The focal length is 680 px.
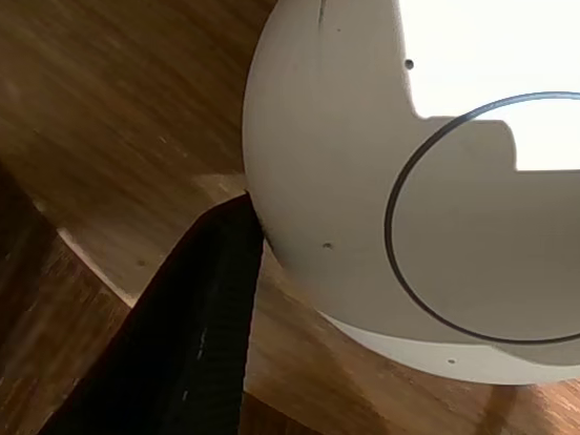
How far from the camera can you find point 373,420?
20.7cm

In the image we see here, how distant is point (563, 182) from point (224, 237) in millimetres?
48

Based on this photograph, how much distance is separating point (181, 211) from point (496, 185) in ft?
0.311

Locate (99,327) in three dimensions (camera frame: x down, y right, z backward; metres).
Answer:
(0.027, -0.045, -0.178)

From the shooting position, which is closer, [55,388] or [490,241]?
[490,241]

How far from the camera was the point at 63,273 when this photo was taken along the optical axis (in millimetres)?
174

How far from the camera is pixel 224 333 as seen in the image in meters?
0.094

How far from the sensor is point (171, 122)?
0.153 m

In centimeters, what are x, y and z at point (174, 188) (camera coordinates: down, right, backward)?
(-0.6, -2.5, -16.3)

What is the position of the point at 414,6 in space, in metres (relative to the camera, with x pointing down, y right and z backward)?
(-0.026, 0.015, -0.083)

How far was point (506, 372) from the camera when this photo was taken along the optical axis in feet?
0.352

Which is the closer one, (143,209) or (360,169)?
(360,169)

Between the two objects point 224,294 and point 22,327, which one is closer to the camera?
point 224,294

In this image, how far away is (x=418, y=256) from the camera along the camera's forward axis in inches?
3.80

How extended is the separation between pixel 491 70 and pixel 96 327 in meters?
0.127

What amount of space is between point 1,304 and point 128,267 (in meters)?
0.031

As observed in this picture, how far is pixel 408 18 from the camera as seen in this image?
8.3 cm

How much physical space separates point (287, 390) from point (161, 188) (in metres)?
0.075

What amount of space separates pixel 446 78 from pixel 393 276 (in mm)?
32

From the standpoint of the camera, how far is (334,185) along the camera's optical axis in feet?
0.315

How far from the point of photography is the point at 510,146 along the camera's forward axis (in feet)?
0.278
